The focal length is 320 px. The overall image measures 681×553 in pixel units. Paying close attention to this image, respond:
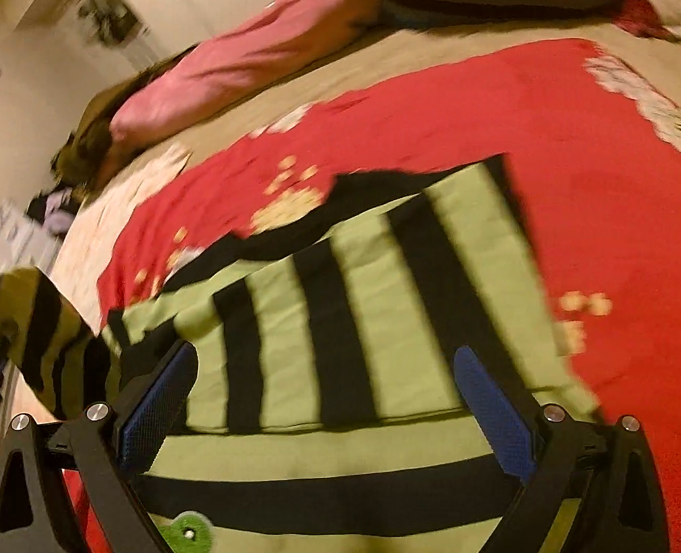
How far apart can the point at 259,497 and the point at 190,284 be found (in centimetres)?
23.8

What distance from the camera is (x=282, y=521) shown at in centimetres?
16.5

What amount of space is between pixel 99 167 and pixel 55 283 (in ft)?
1.510

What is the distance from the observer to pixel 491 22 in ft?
1.375

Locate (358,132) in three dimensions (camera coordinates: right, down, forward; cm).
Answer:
(2.3, -17.1, 35.1)

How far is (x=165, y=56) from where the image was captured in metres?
2.152

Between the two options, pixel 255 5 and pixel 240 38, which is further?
pixel 255 5

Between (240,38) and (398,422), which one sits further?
(240,38)

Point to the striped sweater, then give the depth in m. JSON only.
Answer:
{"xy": [355, 320], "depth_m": 0.230}

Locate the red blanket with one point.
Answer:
[615, 227]

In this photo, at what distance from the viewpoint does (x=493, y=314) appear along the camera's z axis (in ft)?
0.612

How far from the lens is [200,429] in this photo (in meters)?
0.232

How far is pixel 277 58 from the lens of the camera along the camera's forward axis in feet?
1.854

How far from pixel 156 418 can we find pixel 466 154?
30.7cm

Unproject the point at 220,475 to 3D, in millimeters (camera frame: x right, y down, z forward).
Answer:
(-92, 160, 204)

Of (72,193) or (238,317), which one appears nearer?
(238,317)

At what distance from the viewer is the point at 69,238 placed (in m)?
0.771

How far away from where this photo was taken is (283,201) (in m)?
0.346

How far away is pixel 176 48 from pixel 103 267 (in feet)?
7.632
